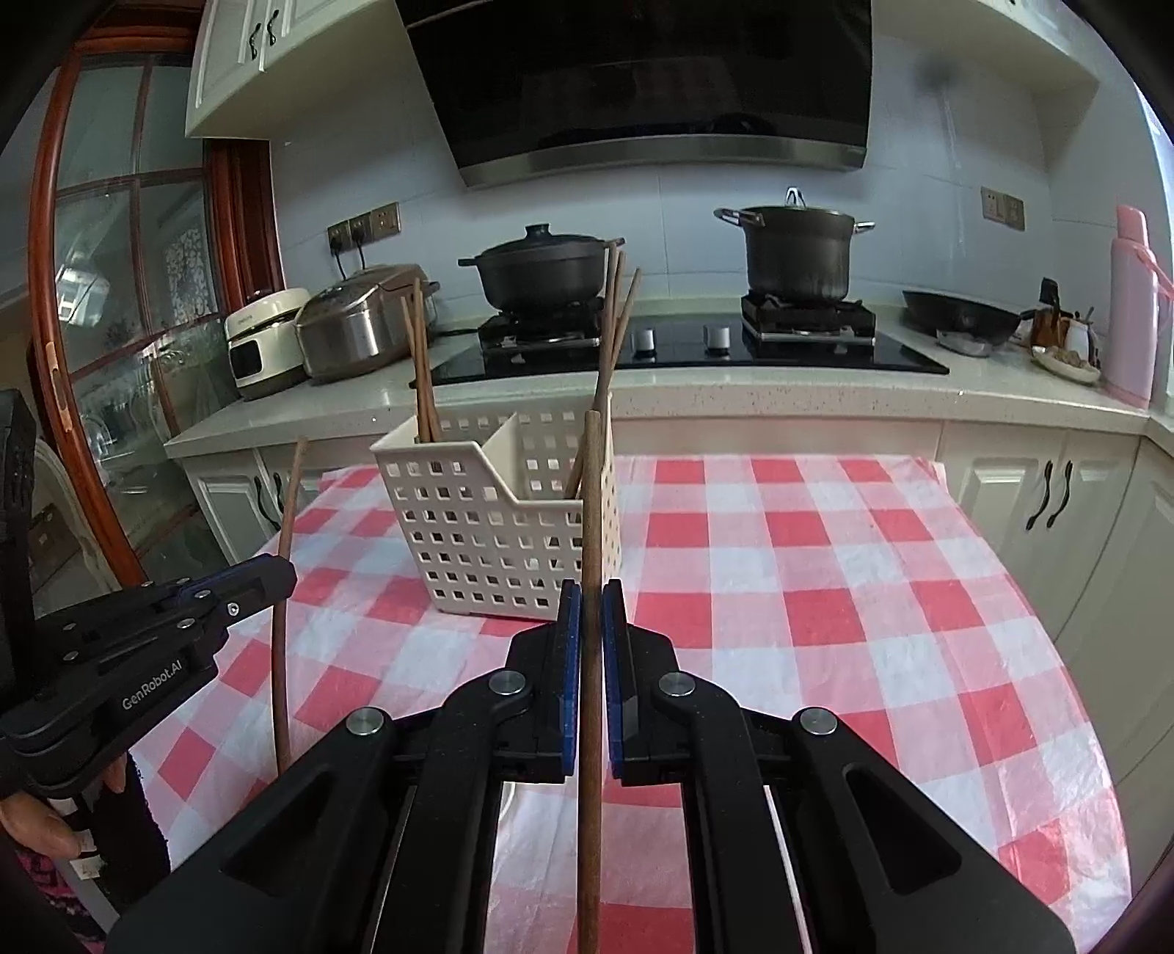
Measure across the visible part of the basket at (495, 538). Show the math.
Real size ~ 16.2 cm
Opposite edges: (469, 612), (483, 403)
Size in the image = sqrt((483 - 469)**2 + (612 - 403)**2) = 209 px
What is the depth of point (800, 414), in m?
0.48
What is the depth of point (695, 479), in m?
0.50
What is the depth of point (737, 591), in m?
0.33
